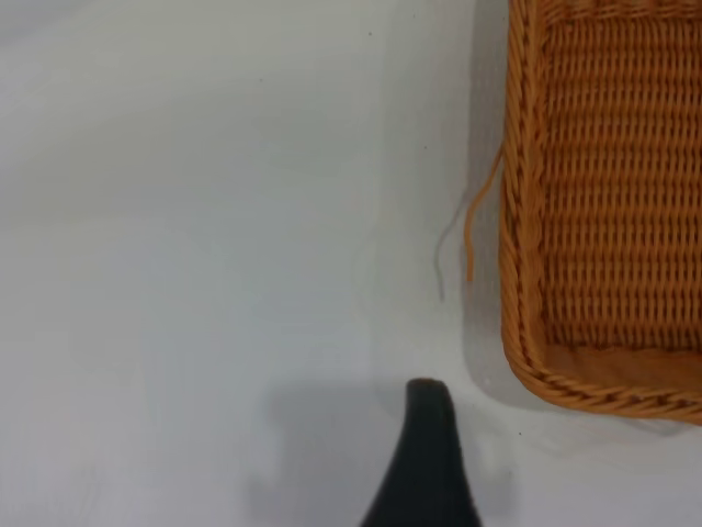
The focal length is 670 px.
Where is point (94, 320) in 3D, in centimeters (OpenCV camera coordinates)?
(-17.8, 3.3, 45.7)

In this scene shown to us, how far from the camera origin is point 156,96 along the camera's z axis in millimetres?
490

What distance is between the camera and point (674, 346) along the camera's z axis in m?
0.422

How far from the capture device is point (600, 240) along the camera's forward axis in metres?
0.434

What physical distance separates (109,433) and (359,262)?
0.647 feet

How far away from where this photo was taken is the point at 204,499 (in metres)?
0.428

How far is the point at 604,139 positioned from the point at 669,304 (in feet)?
0.380

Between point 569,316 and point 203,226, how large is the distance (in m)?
0.252

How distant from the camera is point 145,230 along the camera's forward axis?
1.538 ft

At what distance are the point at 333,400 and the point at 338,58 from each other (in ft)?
0.799

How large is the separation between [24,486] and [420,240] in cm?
30.3

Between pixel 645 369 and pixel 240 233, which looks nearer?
pixel 645 369

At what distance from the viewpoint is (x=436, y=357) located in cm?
43.9

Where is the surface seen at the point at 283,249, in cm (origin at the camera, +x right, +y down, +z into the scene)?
(-5.1, -1.5, 46.1)

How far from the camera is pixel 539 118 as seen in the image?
1.475 feet

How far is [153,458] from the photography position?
435 millimetres

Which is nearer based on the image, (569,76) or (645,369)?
(645,369)

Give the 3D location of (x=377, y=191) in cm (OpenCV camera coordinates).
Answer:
(1.3, -5.6, 46.6)

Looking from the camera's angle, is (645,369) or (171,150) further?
(171,150)

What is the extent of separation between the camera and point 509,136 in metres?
0.369

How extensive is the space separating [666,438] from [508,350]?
0.505ft
